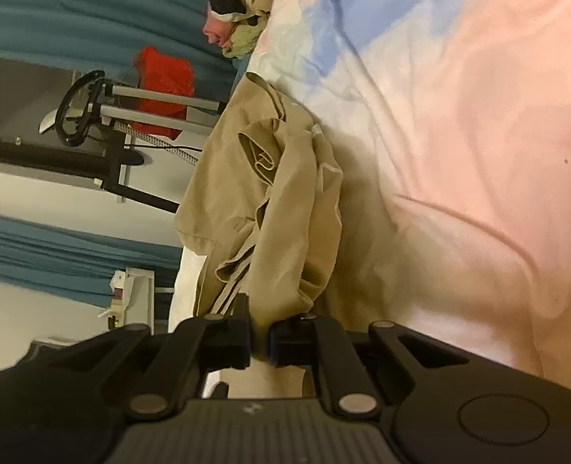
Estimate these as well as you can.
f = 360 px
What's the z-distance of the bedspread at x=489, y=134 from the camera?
About 15.4 centimetres.
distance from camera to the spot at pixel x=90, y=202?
172.1 centimetres, roughly.
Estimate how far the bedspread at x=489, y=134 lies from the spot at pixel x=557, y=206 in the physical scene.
That's roughly 5.4 centimetres.
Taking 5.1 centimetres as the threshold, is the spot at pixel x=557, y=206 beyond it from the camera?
yes
